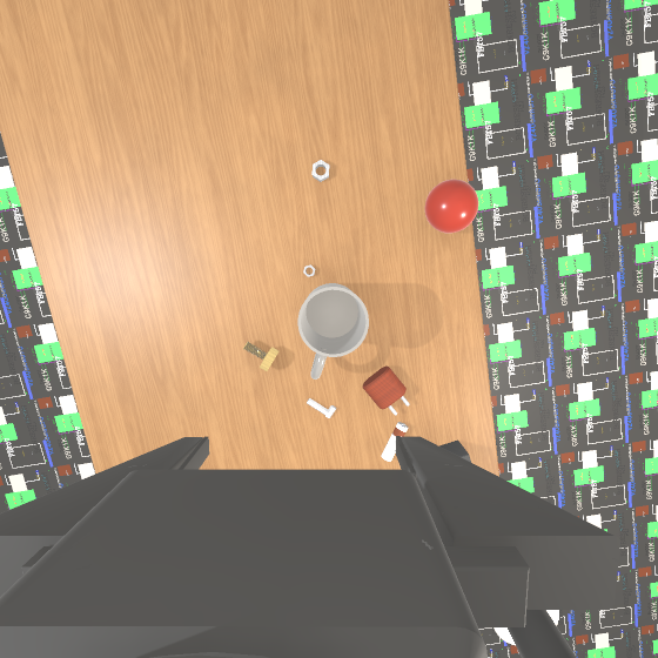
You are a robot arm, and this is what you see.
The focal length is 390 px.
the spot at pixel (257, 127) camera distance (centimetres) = 43.9
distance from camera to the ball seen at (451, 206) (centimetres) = 40.0
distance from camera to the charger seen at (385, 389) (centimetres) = 46.1
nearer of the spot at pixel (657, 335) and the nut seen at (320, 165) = nut seen at (320, 165)
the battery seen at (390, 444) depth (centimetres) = 48.5
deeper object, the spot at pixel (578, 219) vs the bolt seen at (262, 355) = spot at pixel (578, 219)
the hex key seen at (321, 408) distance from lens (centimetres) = 48.3
